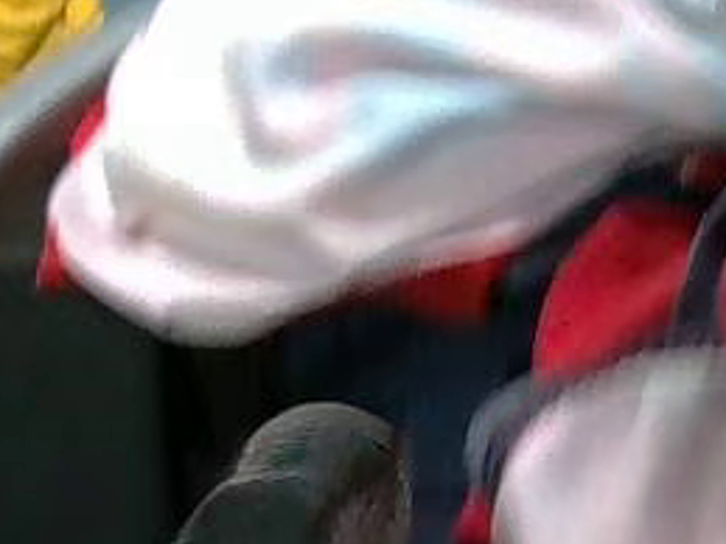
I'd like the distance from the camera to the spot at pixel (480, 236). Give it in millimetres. About 221 mm
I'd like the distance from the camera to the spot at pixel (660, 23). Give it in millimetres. About 196 mm
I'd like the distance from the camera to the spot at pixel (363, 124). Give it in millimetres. About 225 mm
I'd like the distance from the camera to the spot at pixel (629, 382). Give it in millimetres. About 133 mm
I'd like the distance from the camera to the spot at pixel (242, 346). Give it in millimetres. About 261 mm
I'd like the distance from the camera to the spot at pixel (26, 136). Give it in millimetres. About 318 mm
